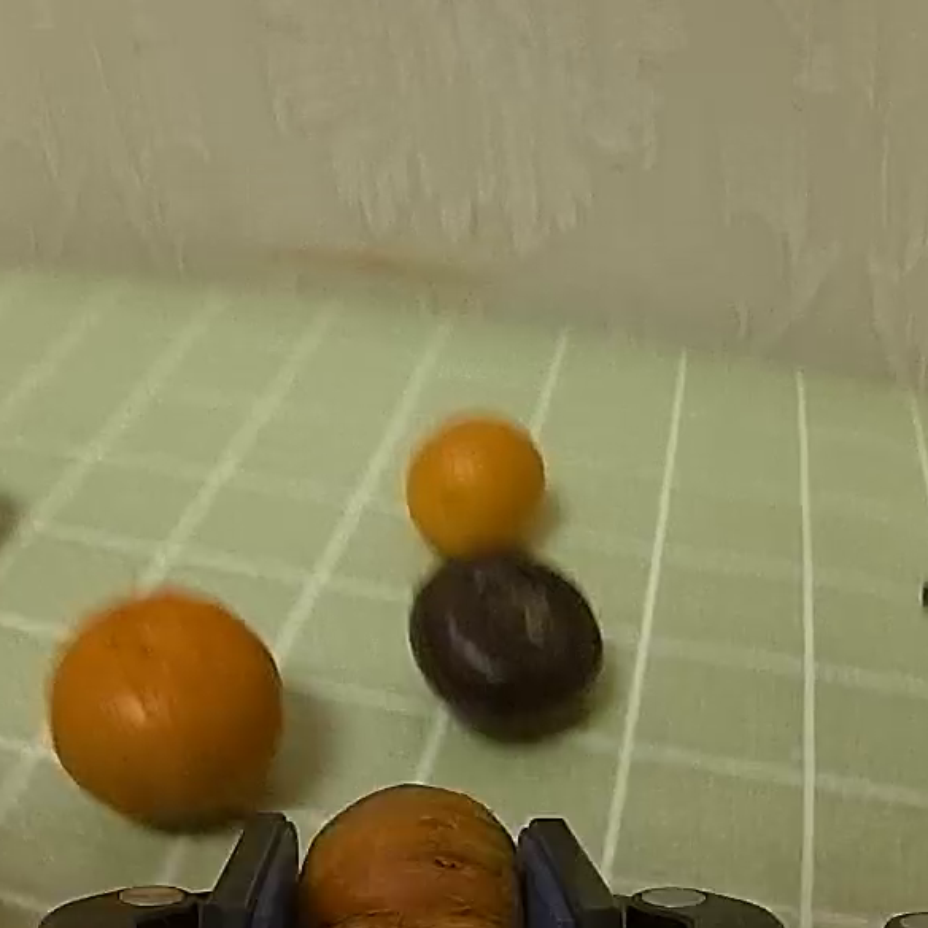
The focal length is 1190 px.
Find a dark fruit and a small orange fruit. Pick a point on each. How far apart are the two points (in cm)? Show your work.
Dark fruit: at (502, 628), depth ≈ 23.4 cm
Small orange fruit: at (167, 707), depth ≈ 20.3 cm
Difference in the image plane ≈ 6.2 cm
Depth difference = 23.4 - 20.3 = 3.1 cm
Total distance = sqrt(difference in the image plane^2 + depth difference^2) = sqrt(6.2^2 + 3.1^2) = 6.9 cm
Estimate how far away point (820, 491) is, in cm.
31.9
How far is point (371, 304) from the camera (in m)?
0.395
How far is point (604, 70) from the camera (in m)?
0.359
